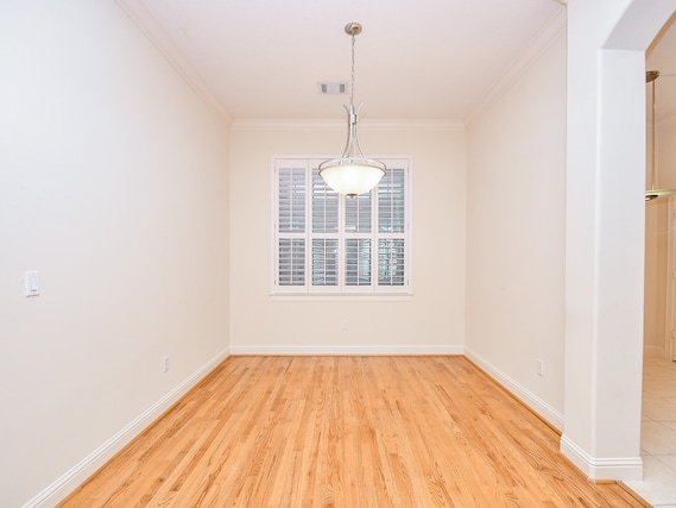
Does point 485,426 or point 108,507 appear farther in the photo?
point 485,426

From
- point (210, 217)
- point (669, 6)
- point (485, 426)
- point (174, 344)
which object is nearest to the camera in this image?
point (669, 6)

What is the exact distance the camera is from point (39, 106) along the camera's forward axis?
5.55ft

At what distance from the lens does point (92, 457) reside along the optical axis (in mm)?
2010

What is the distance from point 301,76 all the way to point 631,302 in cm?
314

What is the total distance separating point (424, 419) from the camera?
263cm

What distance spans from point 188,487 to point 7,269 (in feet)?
4.61

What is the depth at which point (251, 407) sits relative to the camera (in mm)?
2891

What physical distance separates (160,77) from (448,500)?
3.51 m

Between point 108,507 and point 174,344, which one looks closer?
point 108,507

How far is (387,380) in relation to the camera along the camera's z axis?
350cm

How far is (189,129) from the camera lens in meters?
3.29

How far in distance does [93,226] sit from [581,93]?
2983mm

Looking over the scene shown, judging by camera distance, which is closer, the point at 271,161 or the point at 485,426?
the point at 485,426

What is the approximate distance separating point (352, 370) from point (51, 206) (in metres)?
3.02

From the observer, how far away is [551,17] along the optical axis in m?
2.43

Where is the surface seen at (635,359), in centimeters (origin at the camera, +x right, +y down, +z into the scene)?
(166, 59, 183)

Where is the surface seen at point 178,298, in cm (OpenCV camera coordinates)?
(-141, 39, 306)

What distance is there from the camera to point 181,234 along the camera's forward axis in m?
3.11

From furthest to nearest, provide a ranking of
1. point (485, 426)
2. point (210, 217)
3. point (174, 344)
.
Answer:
point (210, 217)
point (174, 344)
point (485, 426)

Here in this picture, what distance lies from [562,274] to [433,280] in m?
2.02

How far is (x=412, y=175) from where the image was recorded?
4.39 metres

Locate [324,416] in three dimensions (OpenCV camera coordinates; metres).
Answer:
(-0.10, 1.29, 2.68)
